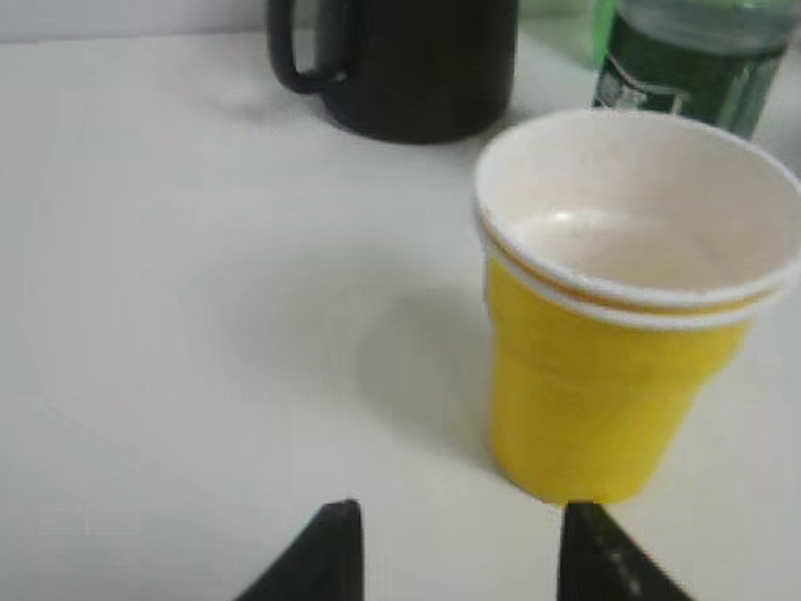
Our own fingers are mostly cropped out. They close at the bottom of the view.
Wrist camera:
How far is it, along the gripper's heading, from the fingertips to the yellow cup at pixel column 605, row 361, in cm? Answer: Roughly 4.5 cm.
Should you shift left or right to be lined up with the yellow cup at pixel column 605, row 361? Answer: Confirmed: right.
